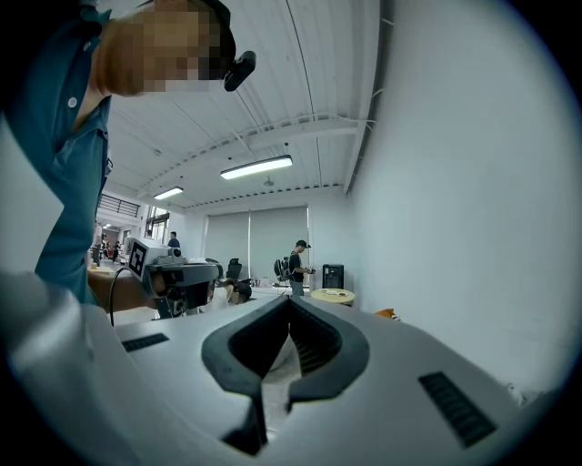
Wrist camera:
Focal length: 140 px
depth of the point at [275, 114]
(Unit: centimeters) 139.1 centimeters or so.
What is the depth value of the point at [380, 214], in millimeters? I'd estimate 1566 millimeters.
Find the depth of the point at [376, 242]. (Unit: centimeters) Estimated at 175.6 centimeters.
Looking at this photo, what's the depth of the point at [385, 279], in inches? Roughly 56.6 inches.
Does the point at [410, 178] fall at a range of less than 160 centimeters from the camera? yes
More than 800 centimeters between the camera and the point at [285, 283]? no
